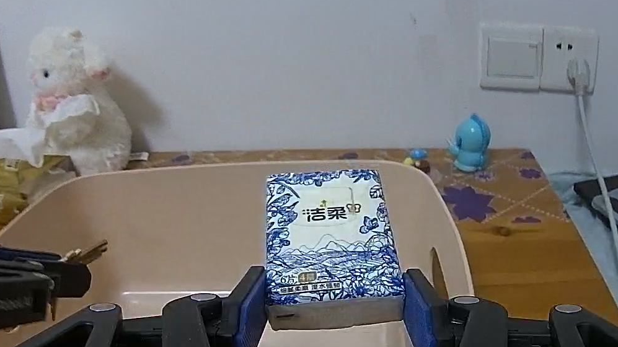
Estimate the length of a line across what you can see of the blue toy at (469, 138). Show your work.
Real span ≈ 7.5 cm
Edges: (464, 171), (474, 114)
Span in pixels = √((474 - 464)² + (171 - 114)²) = 58 px
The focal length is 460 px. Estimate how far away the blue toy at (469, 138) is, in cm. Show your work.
Depth = focal length × real span / span in pixels = 460 × 7.5 / 58 = 59.5 cm
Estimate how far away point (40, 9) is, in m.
0.61
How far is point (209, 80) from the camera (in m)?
0.65
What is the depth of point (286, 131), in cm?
67.0
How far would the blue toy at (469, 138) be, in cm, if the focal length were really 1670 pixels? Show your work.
Depth = focal length × real span / span in pixels = 1670 × 7.5 / 58 = 215.9 cm
